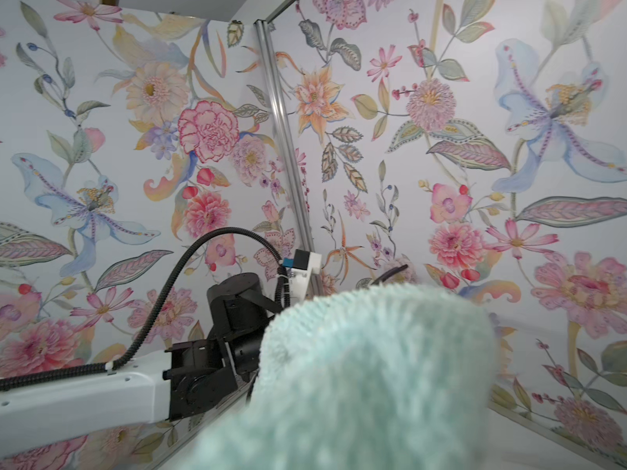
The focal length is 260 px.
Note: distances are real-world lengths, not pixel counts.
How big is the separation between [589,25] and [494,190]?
0.24 meters

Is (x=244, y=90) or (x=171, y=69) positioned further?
(x=244, y=90)

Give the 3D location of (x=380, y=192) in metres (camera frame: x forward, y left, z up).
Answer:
(0.668, -0.176, 0.103)

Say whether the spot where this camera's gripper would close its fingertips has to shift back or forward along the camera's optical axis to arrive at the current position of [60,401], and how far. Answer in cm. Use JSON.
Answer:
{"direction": "forward", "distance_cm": 18.3}

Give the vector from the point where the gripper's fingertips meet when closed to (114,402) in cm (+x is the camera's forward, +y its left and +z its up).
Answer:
(20.3, 21.7, -11.9)

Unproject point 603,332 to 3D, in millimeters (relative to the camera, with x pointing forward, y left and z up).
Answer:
(422, -494, -155)

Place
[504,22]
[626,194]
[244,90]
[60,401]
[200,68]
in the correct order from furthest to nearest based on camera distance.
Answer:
1. [244,90]
2. [200,68]
3. [504,22]
4. [626,194]
5. [60,401]

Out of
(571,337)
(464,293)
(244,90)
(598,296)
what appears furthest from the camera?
(244,90)

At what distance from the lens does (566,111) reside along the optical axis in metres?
0.36

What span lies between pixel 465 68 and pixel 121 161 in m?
0.73

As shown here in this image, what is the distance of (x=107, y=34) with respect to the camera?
56.6cm

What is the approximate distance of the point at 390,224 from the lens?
0.68 metres

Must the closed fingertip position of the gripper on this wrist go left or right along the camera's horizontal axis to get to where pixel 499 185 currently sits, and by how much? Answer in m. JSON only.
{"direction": "right", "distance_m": 0.340}

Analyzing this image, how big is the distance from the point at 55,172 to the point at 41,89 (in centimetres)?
14.4

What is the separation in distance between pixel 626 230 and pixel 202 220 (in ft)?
2.80

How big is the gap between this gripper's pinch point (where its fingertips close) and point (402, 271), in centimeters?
64.6

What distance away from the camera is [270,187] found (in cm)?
85.6

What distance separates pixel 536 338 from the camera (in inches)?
19.81

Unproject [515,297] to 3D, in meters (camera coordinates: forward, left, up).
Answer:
(0.508, -0.408, -0.117)

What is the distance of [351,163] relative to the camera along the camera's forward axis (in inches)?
27.88

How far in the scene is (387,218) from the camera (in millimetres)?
676

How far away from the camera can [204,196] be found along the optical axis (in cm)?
73.4

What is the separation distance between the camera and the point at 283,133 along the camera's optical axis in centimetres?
84.2

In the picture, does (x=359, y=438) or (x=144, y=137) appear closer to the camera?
(x=359, y=438)

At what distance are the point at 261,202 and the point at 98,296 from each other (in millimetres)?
446

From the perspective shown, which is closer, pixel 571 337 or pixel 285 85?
pixel 571 337

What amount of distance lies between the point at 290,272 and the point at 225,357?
0.14 m
